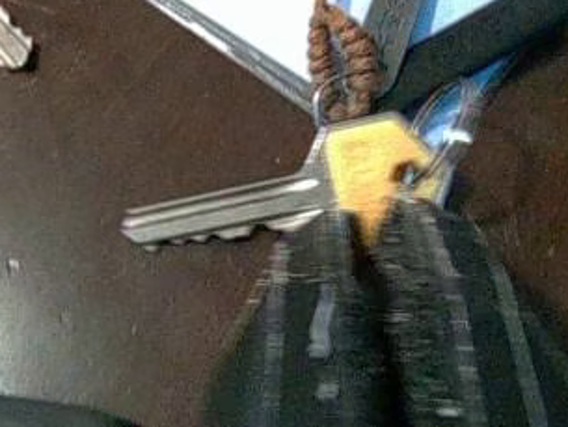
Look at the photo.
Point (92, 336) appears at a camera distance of 0.115 metres.
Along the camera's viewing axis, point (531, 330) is 0.080 metres out.
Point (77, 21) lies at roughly 0.134 metres from the camera.
